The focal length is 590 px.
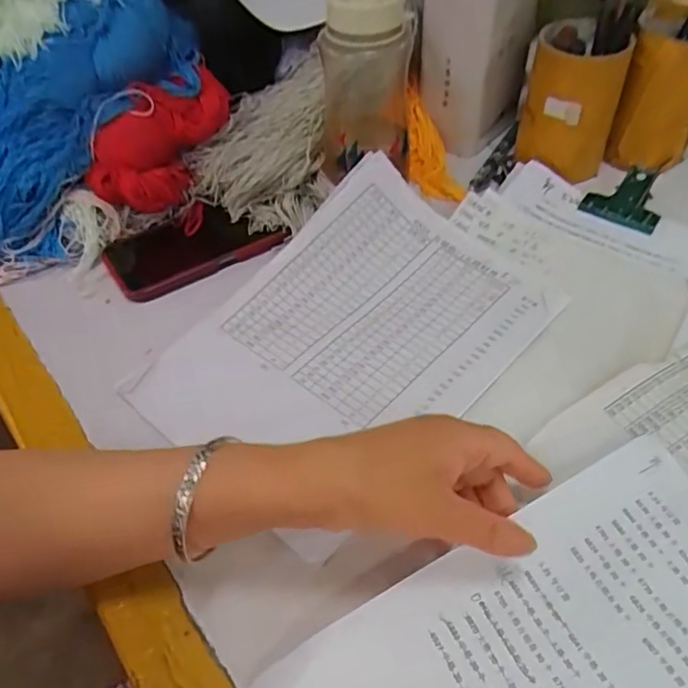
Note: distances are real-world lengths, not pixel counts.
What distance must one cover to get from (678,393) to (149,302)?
1.380ft

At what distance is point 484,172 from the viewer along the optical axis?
61.0cm

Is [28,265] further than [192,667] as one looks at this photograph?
Yes

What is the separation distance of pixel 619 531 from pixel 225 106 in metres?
0.495

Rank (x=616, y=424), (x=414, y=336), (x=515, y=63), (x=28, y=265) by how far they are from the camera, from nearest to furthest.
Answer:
(x=616, y=424), (x=414, y=336), (x=28, y=265), (x=515, y=63)

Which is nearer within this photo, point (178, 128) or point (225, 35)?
point (178, 128)

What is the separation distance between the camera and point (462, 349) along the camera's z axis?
44.8cm

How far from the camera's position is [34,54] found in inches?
20.06

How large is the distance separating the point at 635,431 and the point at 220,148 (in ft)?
1.427

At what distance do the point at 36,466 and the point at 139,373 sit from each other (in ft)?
0.491

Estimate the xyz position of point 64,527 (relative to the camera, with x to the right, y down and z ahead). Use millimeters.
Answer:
(-147, 97, 302)

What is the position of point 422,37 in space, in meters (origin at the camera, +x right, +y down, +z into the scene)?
(0.075, -0.289, 0.586)

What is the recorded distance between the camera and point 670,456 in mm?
371

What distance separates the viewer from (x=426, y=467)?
0.947 ft

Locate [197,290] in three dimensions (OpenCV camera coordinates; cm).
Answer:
(-12.8, -4.5, 51.9)

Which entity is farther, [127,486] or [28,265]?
[28,265]

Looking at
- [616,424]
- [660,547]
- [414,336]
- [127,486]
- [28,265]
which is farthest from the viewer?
[28,265]

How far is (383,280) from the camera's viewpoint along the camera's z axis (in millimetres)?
502

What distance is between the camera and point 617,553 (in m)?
0.336

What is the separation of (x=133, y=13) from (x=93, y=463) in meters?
0.418

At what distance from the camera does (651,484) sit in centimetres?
36.0

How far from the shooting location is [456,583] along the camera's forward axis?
320 mm

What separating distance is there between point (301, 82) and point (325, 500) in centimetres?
43.1
